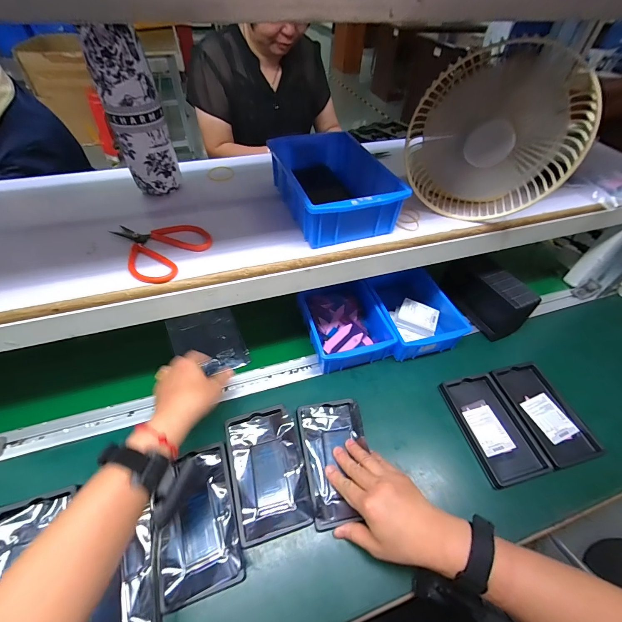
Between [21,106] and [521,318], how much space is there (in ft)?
3.66

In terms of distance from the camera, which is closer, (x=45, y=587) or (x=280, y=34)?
(x=45, y=587)

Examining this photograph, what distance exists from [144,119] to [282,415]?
1.437 feet

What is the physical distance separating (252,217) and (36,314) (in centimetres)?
30.9

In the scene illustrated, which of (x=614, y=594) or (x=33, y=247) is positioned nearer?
(x=614, y=594)

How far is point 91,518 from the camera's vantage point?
26.5 cm

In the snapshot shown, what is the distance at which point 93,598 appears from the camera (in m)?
0.25

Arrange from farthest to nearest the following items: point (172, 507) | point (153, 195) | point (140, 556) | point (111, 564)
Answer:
point (153, 195) > point (140, 556) > point (172, 507) > point (111, 564)

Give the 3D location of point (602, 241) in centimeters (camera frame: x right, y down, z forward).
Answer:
(59.3, -14.1, 62.6)

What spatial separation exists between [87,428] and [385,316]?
503 mm

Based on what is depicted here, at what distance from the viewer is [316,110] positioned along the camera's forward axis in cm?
98.1

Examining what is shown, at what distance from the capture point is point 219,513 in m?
0.39

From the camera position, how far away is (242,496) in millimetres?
404

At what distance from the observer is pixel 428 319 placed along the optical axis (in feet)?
1.89

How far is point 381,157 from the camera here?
57.7cm

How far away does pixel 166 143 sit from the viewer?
16.50 inches

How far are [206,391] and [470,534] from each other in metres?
0.34

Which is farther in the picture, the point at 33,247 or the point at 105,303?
the point at 33,247

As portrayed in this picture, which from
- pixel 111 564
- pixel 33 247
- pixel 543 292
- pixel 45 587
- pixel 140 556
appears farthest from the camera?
pixel 543 292

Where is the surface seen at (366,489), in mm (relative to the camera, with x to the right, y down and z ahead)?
(67, 217, 373)

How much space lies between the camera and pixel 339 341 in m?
0.56

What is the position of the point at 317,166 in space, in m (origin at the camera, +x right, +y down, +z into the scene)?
(0.011, -0.231, 0.491)

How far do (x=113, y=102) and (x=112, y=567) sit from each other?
48.1 cm
